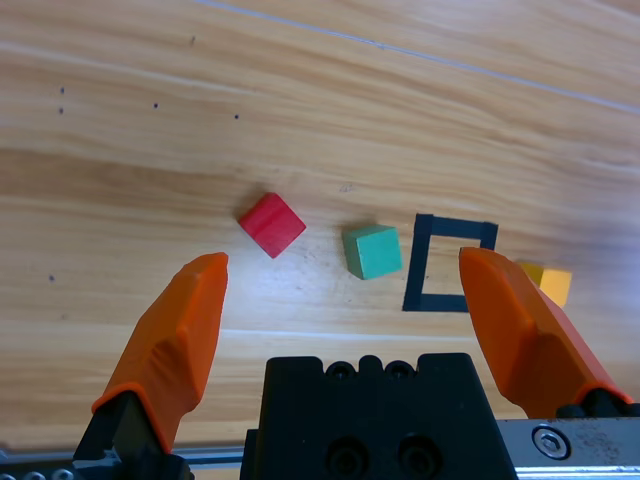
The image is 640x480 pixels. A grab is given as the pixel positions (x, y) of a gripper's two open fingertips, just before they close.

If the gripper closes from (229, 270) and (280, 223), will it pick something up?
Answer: No

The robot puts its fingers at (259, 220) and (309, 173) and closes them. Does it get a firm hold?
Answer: No

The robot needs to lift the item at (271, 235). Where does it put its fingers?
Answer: [[244, 247], [293, 199]]

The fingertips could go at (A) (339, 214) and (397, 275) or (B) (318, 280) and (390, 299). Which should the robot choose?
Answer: A

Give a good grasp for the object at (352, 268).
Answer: [[357, 210], [370, 288]]

